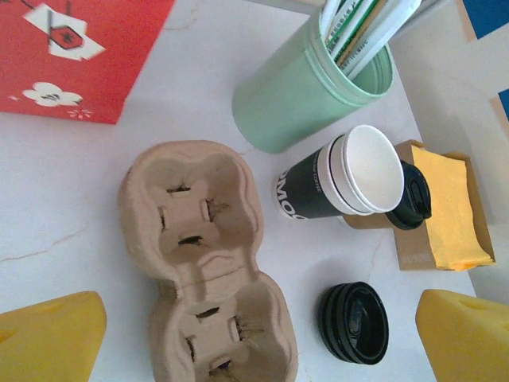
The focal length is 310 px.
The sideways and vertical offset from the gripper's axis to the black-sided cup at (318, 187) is 60 mm right and 61 mm down.
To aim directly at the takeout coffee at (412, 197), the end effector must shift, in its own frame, down.
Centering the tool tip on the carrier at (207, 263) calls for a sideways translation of 39 mm left.
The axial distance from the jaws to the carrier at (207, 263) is 120 mm.
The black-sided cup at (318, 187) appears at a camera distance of 313 mm.
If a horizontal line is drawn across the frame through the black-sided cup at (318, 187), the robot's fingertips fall below it.
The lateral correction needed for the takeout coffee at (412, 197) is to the right.
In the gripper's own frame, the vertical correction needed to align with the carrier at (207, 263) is 80 mm down.
